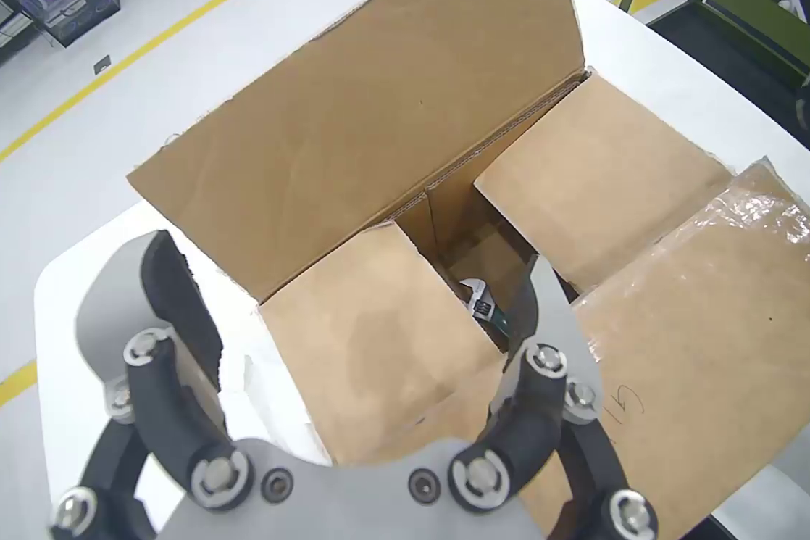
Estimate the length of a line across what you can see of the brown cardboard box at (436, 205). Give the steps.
Real span ≈ 30.0 cm
Opposite edges: (269, 327), (605, 82)
Span in the image = √((605 - 269)² + (327 - 82)²) = 416 px
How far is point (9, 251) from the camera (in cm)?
154.1
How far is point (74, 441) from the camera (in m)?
0.437
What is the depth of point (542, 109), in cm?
25.1
